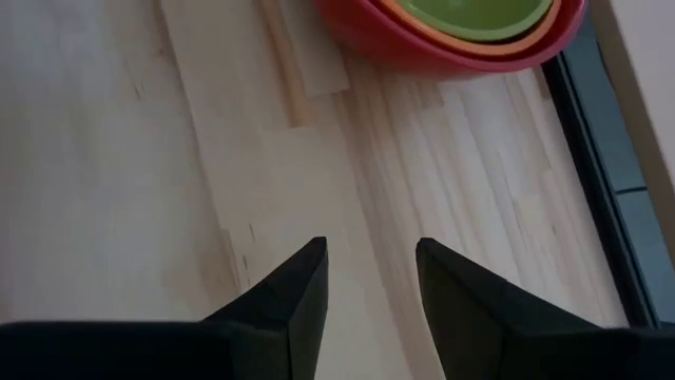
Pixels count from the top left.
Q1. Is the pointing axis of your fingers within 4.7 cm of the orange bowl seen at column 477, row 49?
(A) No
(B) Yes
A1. A

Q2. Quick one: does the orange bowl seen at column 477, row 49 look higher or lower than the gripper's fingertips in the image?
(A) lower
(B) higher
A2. B

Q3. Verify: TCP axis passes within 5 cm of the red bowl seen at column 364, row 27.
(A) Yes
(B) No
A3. B

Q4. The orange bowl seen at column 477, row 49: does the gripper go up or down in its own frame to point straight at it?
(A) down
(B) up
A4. B

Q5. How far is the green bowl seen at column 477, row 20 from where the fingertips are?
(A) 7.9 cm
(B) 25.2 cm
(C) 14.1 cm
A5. B

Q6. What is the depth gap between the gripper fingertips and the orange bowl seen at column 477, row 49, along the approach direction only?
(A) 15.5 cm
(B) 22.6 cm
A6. A

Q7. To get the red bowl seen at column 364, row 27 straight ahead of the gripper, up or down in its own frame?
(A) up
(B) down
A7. A

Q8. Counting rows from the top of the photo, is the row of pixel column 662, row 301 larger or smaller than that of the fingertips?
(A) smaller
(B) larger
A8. B

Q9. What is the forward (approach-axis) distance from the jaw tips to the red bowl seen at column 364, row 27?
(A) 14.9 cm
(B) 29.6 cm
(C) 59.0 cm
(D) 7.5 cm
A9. A

